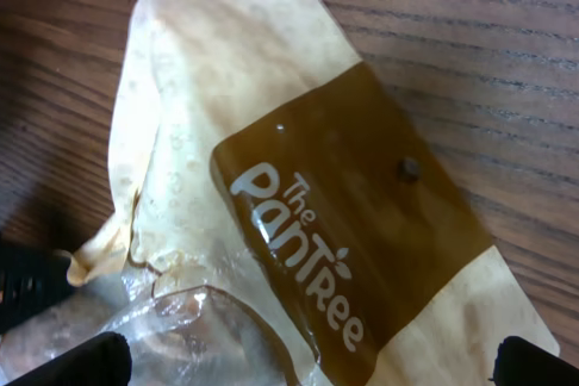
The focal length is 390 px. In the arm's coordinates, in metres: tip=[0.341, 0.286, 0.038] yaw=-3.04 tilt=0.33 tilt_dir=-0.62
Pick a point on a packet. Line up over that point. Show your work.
Packet: at (296, 222)
Where the gripper would land: (318, 345)
Error right in the picture ≈ -0.007 m
Error up in the picture ≈ 0.031 m
Picture right, in the arm's axes = (cos(yaw), sin(yaw)) = (cos(-3.04), sin(-3.04)) = (-0.995, -0.101)
Picture up, in the arm's axes = (-sin(yaw), cos(yaw)) = (0.101, -0.995)
Move = error right × picture right + error up × picture up = -0.007 × (-0.995, -0.101) + 0.031 × (0.101, -0.995) = (0.010, -0.030) m
Goal = tip + move = (0.341, 0.286) + (0.010, -0.030) = (0.351, 0.256) m
Length of the move = √(0.010² + (-0.030)²) = 0.032 m
Lined up before moving (within 0.02 m)? 0.032 ≥ 0.02, so no
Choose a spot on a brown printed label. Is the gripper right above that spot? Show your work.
Brown printed label: at (363, 232)
Where the gripper would land: (318, 345)
Error right in the picture ≈ 0.009 m
Error up in the picture ≈ 0.024 m
Picture right, in the arm's axes = (cos(yaw), sin(yaw)) = (cos(-3.04), sin(-3.04)) = (-0.995, -0.101)
Picture up, in the arm's axes = (-sin(yaw), cos(yaw)) = (0.101, -0.995)
Move = error right × picture right + error up × picture up = 0.009 × (-0.995, -0.101) + 0.024 × (0.101, -0.995) = (-0.007, -0.025) m
Goal = tip + move = (0.341, 0.286) + (-0.007, -0.025) = (0.334, 0.261) m
Length of the move = √((-0.007)² + (-0.025)²) = 0.026 m
Lined up (within 0.02 m)? 0.026 ≥ 0.02, so no
